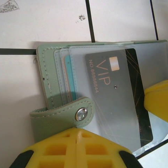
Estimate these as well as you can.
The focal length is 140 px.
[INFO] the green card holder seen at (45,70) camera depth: 8.8 cm
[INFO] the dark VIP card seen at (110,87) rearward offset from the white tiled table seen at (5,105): 3.4 cm
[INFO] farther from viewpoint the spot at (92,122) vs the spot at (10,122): the spot at (92,122)
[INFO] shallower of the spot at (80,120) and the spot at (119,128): the spot at (80,120)
